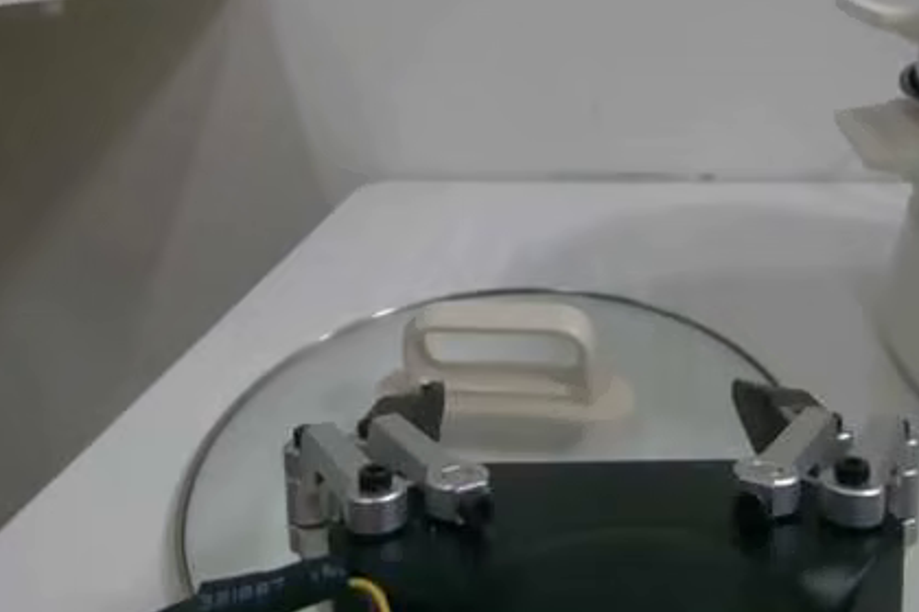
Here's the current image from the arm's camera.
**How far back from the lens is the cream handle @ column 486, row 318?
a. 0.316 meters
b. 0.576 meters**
a.

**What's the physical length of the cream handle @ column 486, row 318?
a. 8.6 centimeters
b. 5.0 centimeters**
a.

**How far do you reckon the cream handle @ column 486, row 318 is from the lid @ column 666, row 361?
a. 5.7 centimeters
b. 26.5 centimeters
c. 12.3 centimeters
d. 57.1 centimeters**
c.

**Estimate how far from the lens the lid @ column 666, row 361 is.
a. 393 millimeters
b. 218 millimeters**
a.

